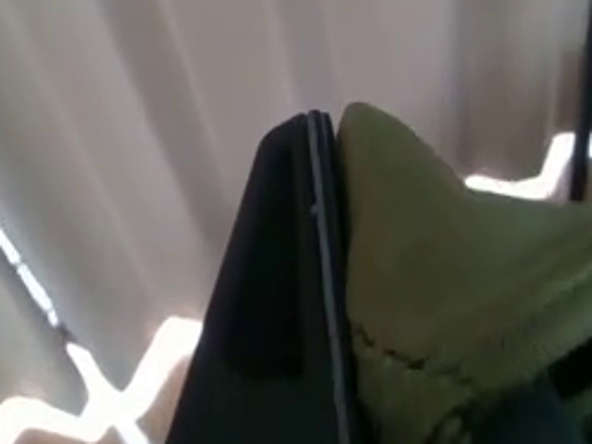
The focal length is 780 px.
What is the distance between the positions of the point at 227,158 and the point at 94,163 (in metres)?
0.172

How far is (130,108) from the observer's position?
2.806 feet

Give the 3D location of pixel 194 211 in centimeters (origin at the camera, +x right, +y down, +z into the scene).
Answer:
(-13.2, -1.6, 100.6)

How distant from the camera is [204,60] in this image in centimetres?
88.4

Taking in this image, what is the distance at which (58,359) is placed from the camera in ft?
3.573

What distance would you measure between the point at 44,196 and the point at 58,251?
8.9cm

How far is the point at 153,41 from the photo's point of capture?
835 millimetres

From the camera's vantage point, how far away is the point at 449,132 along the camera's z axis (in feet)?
3.754

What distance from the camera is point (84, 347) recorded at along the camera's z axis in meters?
1.100

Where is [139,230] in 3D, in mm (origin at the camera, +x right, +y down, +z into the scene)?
(-205, 8, 1017)

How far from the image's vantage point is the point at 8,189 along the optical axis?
0.874 m

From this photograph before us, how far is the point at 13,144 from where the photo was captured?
84.6 centimetres

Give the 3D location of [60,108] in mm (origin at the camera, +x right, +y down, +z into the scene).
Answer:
(-262, -127, 855)

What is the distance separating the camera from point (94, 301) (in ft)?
3.483

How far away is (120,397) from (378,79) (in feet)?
1.971

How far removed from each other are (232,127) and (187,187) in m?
0.094

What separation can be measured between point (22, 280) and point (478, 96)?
0.668m
